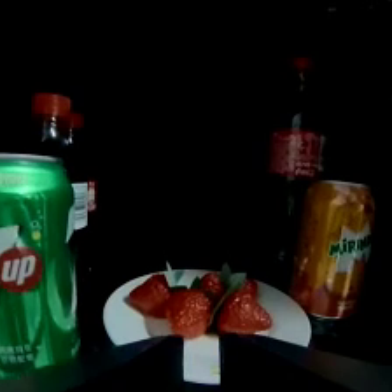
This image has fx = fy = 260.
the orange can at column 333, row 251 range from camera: 18.5 cm
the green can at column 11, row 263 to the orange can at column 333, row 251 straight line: 20.2 cm
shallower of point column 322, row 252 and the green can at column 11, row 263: the green can at column 11, row 263
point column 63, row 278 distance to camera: 11.5 cm
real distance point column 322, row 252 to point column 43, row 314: 18.9 cm
